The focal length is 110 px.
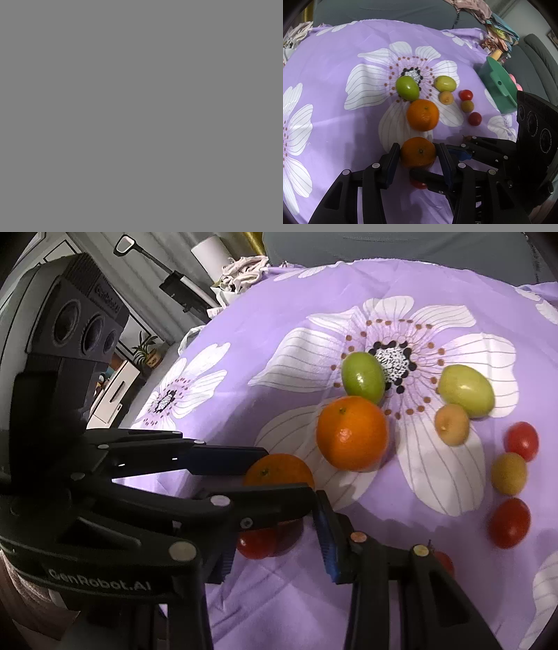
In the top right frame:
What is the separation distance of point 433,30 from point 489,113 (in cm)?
42.9

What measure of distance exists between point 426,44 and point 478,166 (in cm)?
31.4

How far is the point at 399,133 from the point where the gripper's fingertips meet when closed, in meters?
0.03

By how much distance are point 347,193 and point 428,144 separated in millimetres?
87

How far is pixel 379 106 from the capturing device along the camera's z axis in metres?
0.14

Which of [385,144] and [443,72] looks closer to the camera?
[385,144]

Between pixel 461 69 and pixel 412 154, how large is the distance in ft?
0.76

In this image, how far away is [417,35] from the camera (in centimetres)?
27.1

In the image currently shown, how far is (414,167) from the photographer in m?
0.10

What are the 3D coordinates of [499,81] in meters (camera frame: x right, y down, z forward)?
(0.193, -0.090, 0.190)

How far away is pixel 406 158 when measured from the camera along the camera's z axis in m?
0.10

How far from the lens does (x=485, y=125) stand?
210mm

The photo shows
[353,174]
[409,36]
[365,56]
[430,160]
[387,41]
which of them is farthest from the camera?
[409,36]

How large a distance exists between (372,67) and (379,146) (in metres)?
0.12

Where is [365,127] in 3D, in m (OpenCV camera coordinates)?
(-0.062, 0.010, 0.108)

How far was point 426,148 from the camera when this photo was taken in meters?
0.10

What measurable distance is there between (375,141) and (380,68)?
0.389 ft

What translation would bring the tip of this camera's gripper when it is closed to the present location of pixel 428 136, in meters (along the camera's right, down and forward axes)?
(0.014, -0.007, 0.031)

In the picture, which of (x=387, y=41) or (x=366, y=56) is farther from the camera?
(x=387, y=41)

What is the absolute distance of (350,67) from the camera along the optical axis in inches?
5.19

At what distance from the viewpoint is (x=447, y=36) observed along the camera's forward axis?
0.37 meters

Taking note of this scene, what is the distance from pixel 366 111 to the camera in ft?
0.38

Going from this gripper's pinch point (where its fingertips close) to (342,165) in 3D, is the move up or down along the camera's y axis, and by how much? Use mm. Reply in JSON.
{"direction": "down", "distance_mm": 23}

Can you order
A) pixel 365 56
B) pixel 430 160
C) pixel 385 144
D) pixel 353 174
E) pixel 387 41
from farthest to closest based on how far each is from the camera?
1. pixel 387 41
2. pixel 365 56
3. pixel 385 144
4. pixel 430 160
5. pixel 353 174

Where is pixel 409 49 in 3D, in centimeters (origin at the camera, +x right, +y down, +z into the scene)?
(-2.4, -15.0, 19.6)

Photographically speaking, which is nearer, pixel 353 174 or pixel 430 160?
pixel 353 174

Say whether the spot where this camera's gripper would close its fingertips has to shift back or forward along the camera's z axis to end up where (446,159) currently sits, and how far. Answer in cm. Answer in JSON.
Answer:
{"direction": "back", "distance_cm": 4.6}
